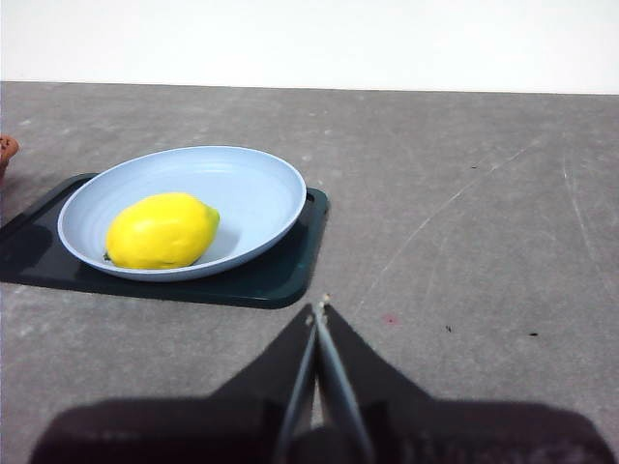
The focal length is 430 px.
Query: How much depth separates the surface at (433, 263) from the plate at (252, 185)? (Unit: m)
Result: 0.08 metres
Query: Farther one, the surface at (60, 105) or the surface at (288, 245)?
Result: The surface at (60, 105)
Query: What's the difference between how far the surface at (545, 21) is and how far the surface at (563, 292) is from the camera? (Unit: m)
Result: 0.33 metres
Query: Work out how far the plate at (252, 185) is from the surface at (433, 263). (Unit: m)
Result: 0.18 metres
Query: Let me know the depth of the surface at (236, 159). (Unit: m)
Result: 0.44 metres
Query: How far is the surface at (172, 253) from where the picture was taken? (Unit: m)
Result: 0.30 metres
